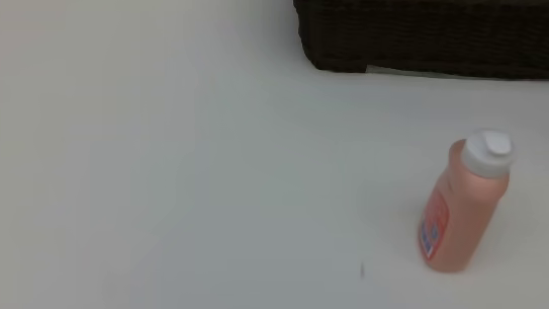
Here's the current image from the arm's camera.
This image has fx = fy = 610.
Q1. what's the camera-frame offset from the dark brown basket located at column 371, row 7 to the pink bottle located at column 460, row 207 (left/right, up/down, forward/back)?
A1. Right 3.3 cm, down 14.6 cm, back 10.7 cm.

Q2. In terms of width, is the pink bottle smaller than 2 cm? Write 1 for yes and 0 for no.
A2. 0

